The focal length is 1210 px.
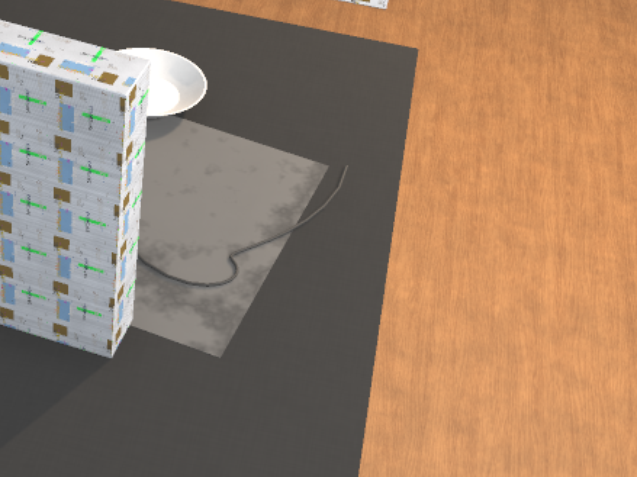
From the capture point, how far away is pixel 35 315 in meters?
1.143

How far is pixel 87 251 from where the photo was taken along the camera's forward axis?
1072 millimetres

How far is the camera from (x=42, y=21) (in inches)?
62.14

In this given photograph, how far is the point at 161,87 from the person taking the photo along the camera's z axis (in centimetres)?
149.7

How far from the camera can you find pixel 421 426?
6.794 feet

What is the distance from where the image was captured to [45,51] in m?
0.983

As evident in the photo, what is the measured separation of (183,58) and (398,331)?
0.881 m

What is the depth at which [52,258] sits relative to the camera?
108.9 cm

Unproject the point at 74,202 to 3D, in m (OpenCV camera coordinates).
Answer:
(-0.211, -0.031, 1.039)

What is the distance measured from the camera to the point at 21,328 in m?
1.160

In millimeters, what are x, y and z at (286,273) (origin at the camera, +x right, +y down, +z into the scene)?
(-34, 37, 1284)
